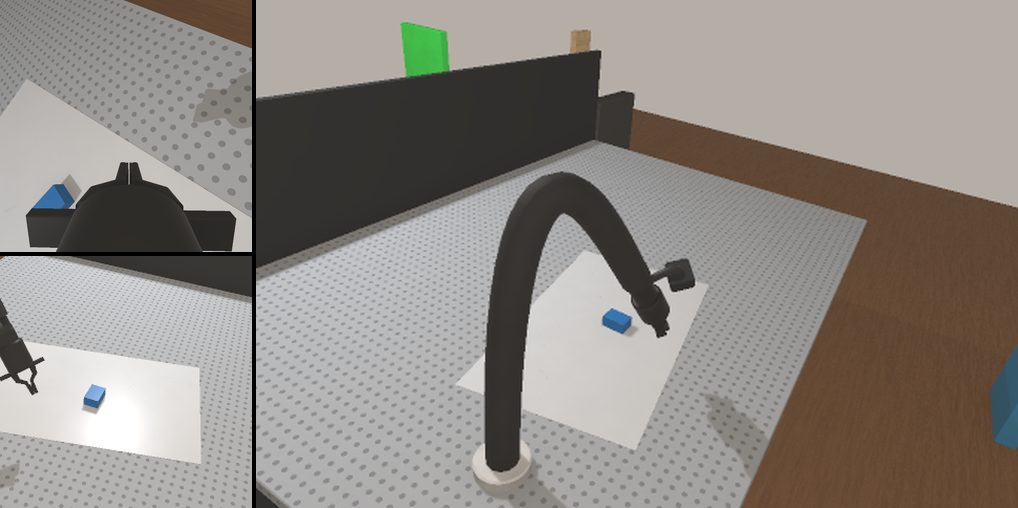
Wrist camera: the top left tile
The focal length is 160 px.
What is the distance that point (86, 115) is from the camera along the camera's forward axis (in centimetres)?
31.3

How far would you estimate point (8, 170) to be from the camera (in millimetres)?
335

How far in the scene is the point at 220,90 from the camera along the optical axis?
0.808ft

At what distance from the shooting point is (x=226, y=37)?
1125 mm

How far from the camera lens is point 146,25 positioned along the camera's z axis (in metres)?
0.330

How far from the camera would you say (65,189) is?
276 mm

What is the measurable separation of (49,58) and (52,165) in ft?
0.861

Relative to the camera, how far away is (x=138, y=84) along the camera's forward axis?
29.6 centimetres

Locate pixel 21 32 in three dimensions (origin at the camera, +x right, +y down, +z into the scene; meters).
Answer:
(-0.307, -0.274, 0.478)

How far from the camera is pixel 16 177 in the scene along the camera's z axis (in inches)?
12.70

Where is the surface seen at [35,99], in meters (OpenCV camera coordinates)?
(-0.206, -0.059, 0.371)

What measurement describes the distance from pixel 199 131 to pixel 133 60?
0.178m

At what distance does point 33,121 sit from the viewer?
0.353m

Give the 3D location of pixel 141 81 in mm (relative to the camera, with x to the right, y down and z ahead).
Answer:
(27, -79, 295)

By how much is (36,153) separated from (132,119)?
0.203m

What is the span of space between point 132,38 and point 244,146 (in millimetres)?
273

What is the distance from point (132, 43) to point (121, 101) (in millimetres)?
124
